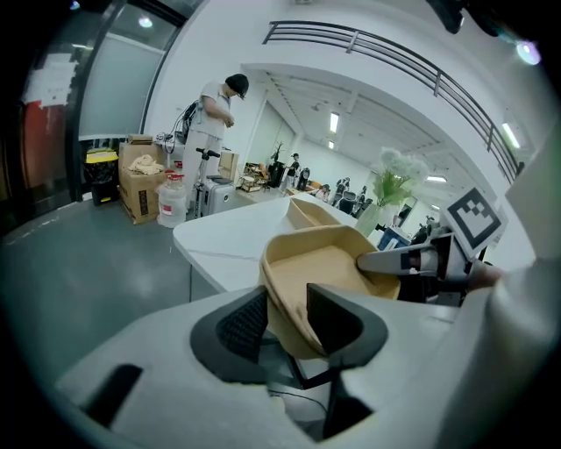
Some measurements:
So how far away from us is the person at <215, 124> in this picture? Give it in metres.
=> Roughly 1.023 m
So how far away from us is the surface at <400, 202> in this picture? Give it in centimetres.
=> Roughly 27.1 cm
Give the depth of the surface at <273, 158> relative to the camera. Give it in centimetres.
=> Roughly 457.2 cm
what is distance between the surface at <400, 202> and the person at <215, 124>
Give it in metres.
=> Roughly 1.519 m
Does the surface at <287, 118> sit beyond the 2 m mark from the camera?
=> Yes
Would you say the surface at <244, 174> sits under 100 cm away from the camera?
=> No
